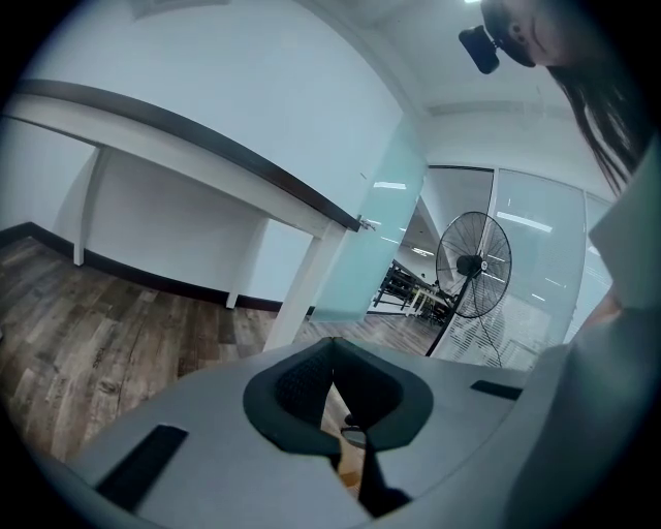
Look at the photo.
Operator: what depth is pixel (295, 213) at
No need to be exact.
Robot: Around 31 cm
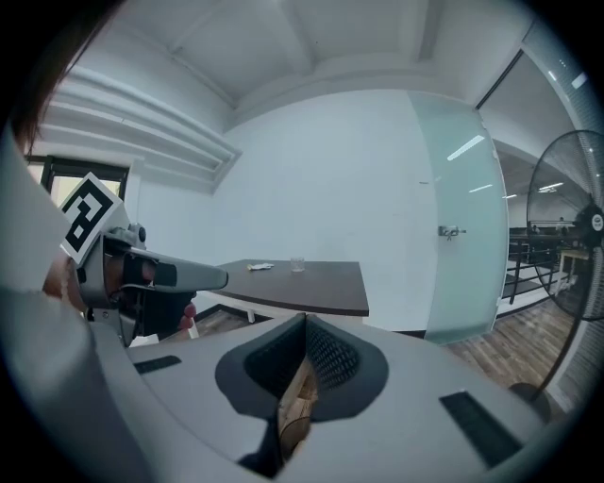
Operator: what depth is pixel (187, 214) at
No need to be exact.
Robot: Around 146 cm
